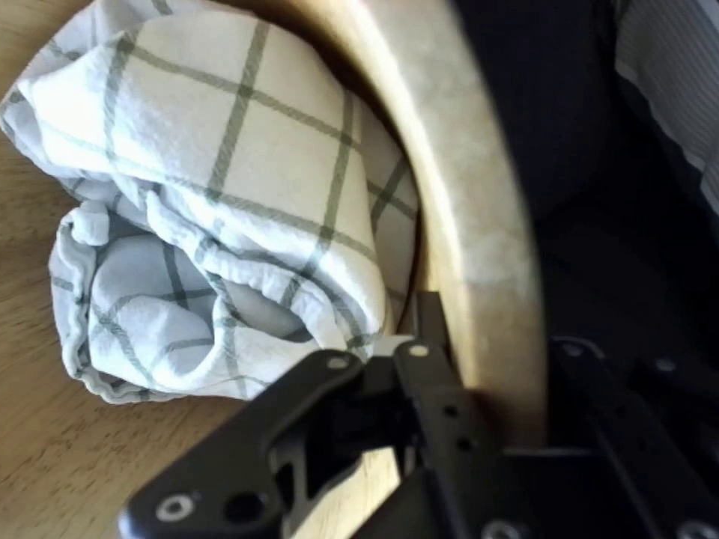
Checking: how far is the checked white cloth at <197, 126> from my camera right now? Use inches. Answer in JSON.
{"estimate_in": 6.4}

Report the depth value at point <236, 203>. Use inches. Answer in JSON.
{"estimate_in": 6.4}

